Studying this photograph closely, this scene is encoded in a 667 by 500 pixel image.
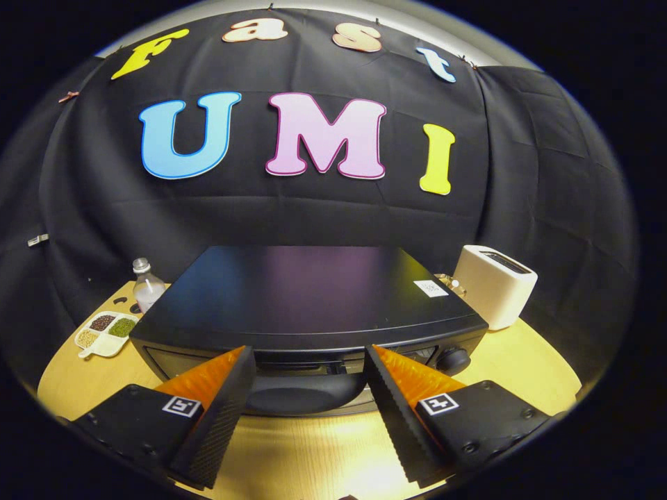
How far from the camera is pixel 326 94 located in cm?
53.1

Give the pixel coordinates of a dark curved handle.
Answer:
(303, 392)

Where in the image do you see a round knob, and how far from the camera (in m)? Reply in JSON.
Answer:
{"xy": [454, 360], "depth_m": 0.172}

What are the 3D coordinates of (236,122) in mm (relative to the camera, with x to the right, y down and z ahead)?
(-252, -410, 492)

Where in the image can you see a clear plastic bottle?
(146,285)

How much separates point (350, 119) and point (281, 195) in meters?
0.346

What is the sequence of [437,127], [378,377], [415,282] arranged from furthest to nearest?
[437,127], [415,282], [378,377]

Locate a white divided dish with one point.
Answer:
[105,332]

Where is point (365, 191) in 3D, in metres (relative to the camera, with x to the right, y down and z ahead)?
(0.102, -0.206, 0.675)

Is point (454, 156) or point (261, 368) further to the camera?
point (454, 156)

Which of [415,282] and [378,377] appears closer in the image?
[378,377]

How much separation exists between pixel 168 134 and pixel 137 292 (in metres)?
0.524

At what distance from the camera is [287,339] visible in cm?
14.8

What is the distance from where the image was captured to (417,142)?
2.208ft

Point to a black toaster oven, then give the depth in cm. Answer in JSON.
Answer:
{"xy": [307, 292], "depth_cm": 21.5}

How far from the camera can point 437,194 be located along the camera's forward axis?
76.2 centimetres

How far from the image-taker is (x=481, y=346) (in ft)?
1.171

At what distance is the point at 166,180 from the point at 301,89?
1.621 ft

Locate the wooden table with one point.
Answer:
[301,451]

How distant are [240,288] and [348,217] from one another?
52.0cm

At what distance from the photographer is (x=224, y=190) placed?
21.76 inches

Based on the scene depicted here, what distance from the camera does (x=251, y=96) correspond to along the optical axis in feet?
1.548

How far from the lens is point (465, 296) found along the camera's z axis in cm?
51.5
